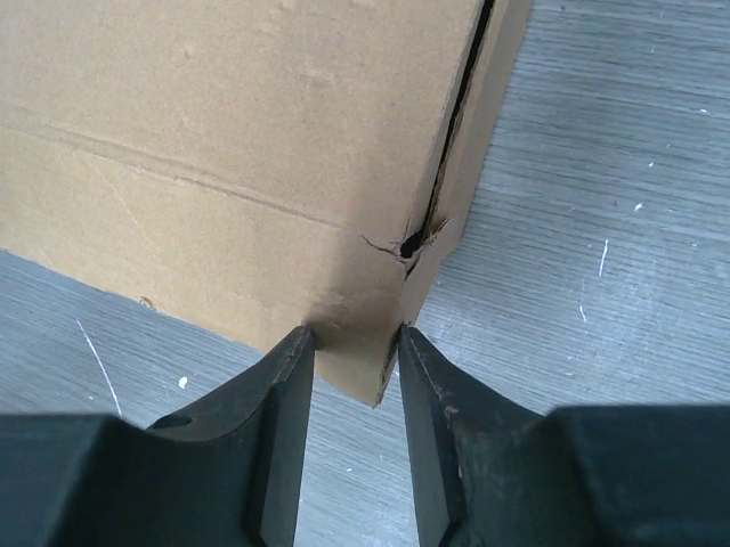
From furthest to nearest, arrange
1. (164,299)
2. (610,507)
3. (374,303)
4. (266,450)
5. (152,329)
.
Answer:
(152,329)
(164,299)
(374,303)
(266,450)
(610,507)

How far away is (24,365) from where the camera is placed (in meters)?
0.35

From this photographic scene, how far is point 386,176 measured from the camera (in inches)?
4.66

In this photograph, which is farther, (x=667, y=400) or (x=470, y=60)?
(x=667, y=400)

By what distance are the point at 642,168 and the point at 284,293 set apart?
155mm

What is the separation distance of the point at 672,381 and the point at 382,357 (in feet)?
0.47

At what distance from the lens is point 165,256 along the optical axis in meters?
0.16

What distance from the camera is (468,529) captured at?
0.206ft

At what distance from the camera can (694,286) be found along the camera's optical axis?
7.30 inches

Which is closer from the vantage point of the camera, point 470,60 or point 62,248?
point 470,60

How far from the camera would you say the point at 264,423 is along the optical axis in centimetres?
7.5

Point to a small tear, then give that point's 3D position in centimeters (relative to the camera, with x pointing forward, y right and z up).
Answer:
[408, 243], at (12.6, 1.4, 1.0)

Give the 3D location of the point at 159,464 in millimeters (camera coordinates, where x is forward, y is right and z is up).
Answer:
(44, -20, -18)

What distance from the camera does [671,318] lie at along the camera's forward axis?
19.1cm

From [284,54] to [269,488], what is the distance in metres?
0.11

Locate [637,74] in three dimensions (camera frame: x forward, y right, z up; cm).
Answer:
(17.7, 11.1, 8.2)

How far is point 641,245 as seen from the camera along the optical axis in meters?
0.19

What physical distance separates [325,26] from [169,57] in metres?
0.05
